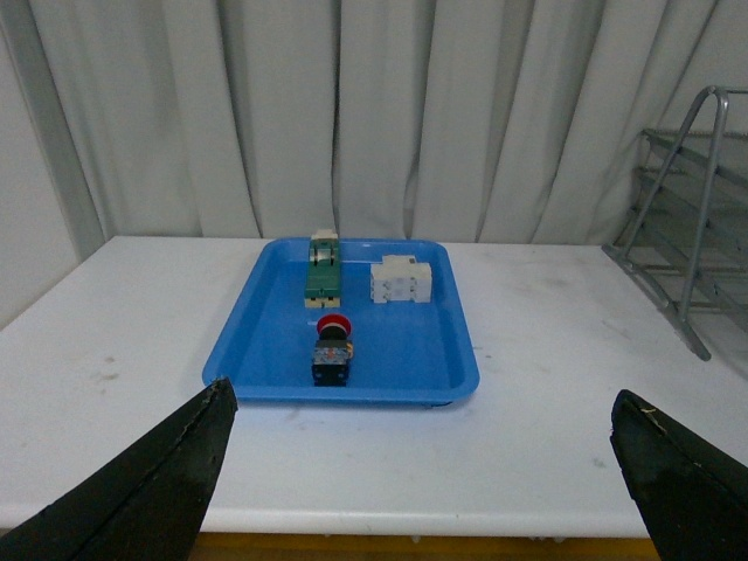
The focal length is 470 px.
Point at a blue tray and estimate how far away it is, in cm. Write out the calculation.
Pixel: (414, 357)
Opposite edges: (228, 318), (465, 323)
Apparent span = √((465 - 228)² + (323 - 318)²) = 237 px
Actual span ≈ 26.2 cm
Depth = focal length · actual span / apparent span = 470 · 26.2 / 237 = 52.0 cm
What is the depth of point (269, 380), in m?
0.48
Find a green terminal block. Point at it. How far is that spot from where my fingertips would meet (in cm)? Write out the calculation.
Where the fingertips would meet: pixel (414, 385), depth ≈ 10.2 cm
Green terminal block: pixel (323, 271), depth ≈ 62.1 cm
Ahead = object depth - fingertip depth = 62.1 - 10.2 = 51.9 cm
Right of the fingertips ≈ -7.6 cm
Down from the fingertips ≈ -4.2 cm
Straight-line distance = √(ahead² + right² + down²) = √(51.9² + (-7.6)² + (-4.2)²) = 52.6 cm
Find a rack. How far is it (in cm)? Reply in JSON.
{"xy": [710, 207], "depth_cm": 49.5}
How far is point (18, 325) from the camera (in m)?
0.55
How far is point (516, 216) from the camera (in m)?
0.72
